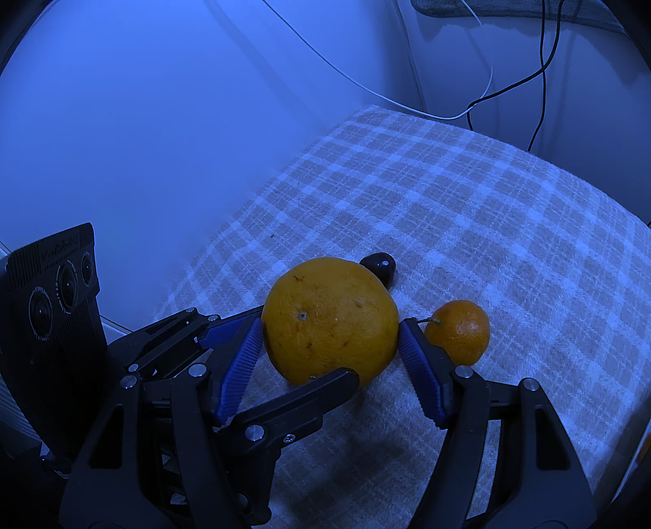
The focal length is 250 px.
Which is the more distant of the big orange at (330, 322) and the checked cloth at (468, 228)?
checked cloth
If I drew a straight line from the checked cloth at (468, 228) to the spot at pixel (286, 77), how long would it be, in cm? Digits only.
25.6
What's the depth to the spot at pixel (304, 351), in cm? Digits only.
10.5
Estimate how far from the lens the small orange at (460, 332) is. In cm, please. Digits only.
10.4
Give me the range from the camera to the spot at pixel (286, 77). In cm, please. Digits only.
23.9
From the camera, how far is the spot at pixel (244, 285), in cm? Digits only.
21.3
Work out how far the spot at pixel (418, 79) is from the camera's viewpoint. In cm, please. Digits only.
35.2
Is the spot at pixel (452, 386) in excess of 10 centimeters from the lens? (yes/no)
No.
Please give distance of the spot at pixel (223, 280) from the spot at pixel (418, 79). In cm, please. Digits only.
45.7
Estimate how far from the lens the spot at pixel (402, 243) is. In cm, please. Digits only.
17.8
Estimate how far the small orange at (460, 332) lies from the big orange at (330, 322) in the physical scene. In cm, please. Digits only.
6.3
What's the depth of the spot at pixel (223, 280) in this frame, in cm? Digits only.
23.0
